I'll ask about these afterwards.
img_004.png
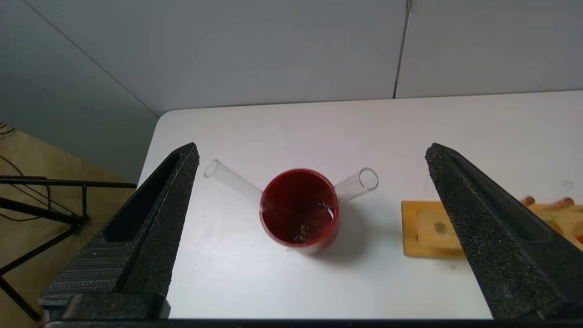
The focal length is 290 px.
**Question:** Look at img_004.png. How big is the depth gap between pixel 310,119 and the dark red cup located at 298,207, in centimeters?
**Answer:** 6.8 cm

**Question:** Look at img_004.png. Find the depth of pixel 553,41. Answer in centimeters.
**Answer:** 31.6 cm

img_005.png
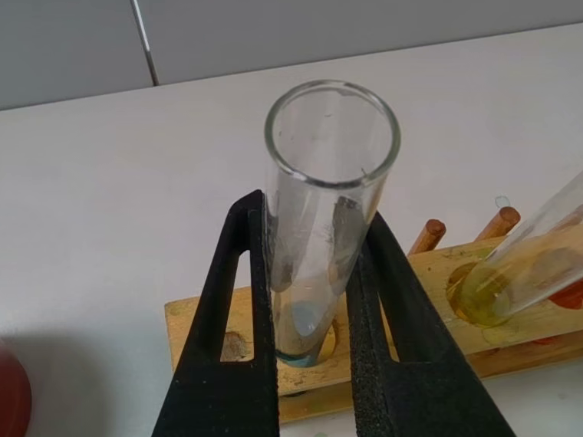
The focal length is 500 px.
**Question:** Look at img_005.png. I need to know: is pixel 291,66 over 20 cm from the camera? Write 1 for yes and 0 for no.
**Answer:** 1

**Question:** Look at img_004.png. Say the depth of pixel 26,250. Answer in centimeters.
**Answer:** 141.8 cm

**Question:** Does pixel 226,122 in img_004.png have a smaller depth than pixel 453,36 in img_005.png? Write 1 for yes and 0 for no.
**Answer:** 0

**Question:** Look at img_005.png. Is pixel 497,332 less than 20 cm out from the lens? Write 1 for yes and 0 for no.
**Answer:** 1

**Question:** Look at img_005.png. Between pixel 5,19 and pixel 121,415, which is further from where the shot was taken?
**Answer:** Pixel 5,19

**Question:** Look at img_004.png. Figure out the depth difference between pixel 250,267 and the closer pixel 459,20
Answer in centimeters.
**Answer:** 7.7 cm

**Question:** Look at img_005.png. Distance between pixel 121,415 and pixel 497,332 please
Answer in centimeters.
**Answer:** 16.8 cm

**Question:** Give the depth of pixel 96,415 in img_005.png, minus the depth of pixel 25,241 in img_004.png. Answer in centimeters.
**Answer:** -121.8 cm

